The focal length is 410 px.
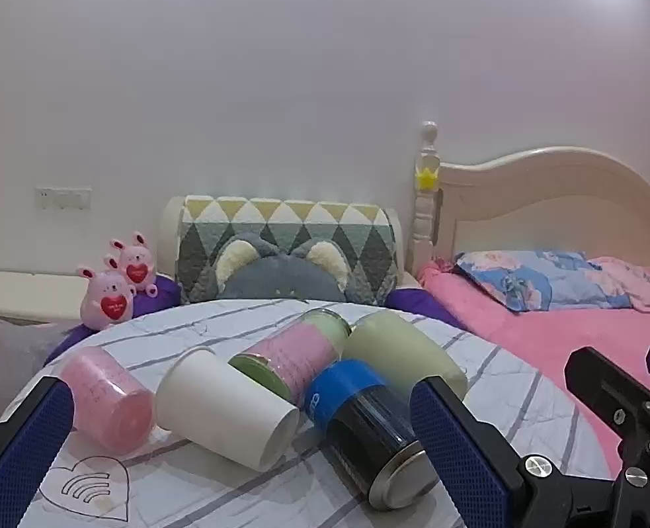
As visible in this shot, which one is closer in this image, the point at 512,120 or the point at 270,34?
the point at 270,34

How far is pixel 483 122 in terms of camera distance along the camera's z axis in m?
1.384

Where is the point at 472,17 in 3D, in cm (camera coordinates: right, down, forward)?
(61.0, -90.8, 127.6)

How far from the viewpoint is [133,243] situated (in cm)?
96.6

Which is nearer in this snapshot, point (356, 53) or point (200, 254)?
point (200, 254)

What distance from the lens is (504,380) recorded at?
0.416 m

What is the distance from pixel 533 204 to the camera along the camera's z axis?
4.827 feet

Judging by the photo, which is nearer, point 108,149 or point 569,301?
point 569,301

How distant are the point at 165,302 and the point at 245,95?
2.397 ft

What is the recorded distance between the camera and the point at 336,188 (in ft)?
4.506

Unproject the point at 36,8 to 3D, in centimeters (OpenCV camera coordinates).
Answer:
(-104.3, -100.9, 103.9)

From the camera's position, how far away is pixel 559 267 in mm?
1329

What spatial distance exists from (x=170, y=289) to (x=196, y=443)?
859 mm

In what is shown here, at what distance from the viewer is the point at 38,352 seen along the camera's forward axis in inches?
32.67

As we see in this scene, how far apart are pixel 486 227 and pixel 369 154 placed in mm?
520

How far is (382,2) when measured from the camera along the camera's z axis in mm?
1226

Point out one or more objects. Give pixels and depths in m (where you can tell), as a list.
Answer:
- pink cup (110, 406): 0.236 m
- grey plush cushion (280, 277): 1.052 m
- blue band (338, 385)
- white paper cup (225, 409): 0.252 m
- pale green cup (406, 353): 0.337 m

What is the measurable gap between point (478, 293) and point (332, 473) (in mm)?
1056
